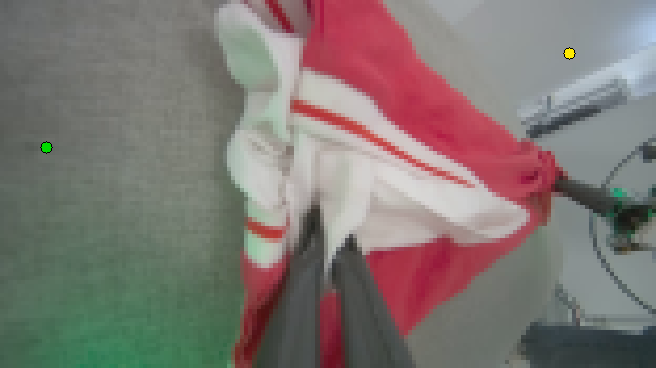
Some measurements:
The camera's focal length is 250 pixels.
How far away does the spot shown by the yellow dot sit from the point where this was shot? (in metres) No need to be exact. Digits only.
0.73

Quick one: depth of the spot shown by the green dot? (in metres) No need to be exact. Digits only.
0.07

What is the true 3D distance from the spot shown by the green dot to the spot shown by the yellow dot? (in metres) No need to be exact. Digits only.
1.11

